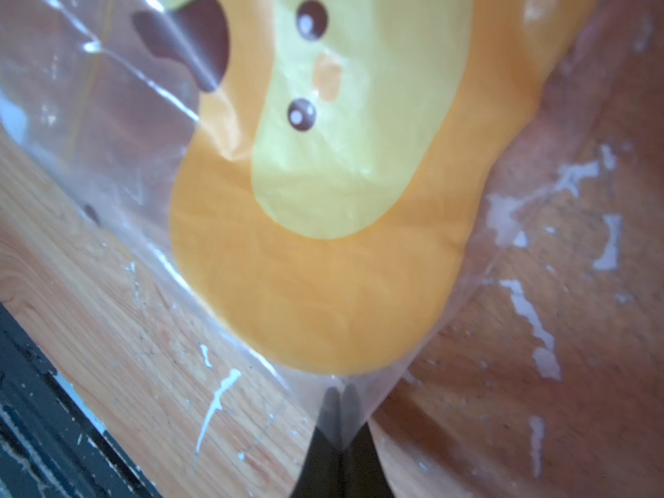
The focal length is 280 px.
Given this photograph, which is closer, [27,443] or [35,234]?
[35,234]

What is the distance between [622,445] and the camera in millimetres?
80

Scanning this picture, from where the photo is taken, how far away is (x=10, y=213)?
17.3cm

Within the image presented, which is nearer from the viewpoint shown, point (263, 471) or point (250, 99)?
point (250, 99)

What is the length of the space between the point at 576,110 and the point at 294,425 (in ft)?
0.462

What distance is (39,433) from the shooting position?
0.190m

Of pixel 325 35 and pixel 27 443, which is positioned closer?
pixel 325 35

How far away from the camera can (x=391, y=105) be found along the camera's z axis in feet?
0.253

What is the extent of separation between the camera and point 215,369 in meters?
0.131

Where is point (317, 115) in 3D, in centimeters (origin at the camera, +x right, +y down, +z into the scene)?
(-0.4, -3.7, 8.2)

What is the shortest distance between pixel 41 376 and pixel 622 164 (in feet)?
0.981

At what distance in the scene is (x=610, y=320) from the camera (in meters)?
0.077

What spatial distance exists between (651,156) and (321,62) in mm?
92

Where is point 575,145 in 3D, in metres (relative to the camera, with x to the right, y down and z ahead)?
(0.069, -0.027, 0.075)

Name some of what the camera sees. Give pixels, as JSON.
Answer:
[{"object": "resealable bag", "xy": [319, 267]}]

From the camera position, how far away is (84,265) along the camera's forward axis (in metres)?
0.155

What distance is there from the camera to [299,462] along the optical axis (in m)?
0.120

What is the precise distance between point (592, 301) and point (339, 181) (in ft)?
0.265
